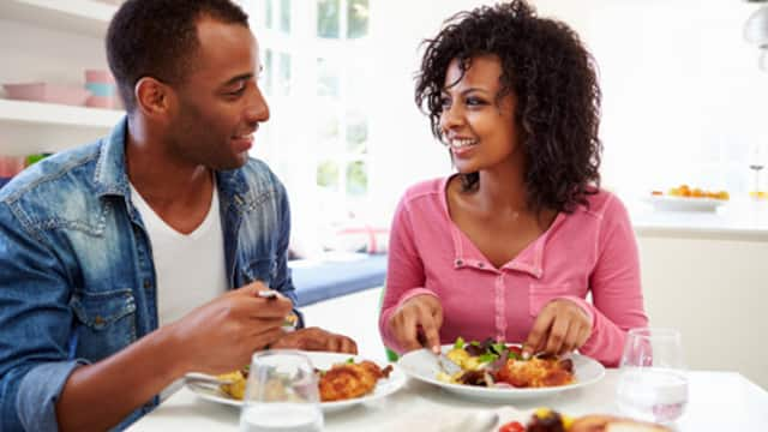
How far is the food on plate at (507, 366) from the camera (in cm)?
125.1
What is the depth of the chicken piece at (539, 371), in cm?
122.7
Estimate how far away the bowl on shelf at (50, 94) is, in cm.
274.2
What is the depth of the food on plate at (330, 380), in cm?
116.1
